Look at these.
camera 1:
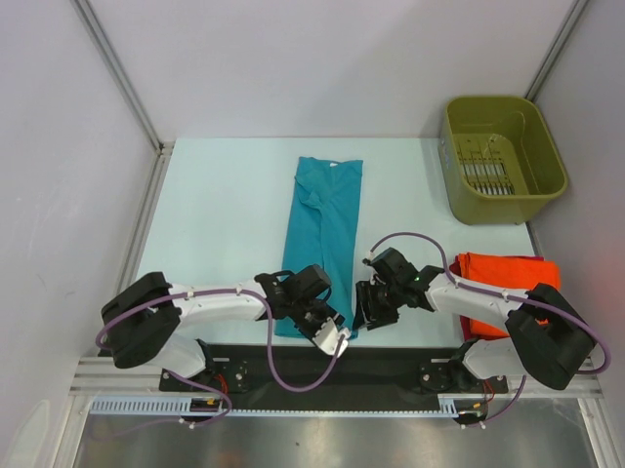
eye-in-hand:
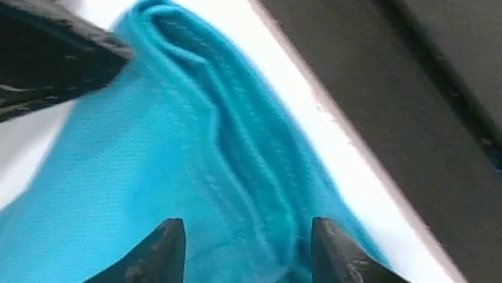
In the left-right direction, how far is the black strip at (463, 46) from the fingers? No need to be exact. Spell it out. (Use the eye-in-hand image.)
Right two inches
